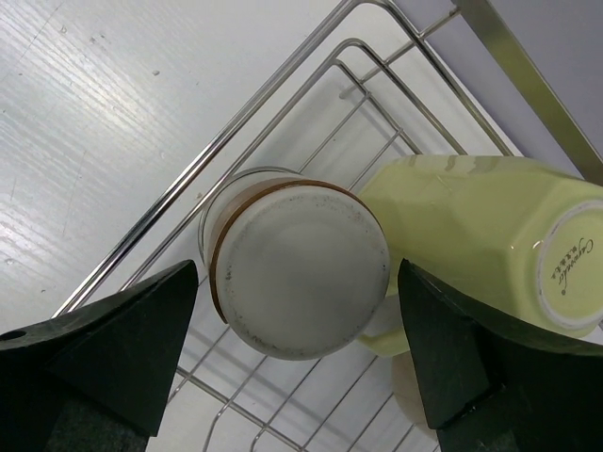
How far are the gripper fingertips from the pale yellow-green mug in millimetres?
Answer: About 67 mm
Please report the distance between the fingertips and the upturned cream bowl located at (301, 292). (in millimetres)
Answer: About 22 mm
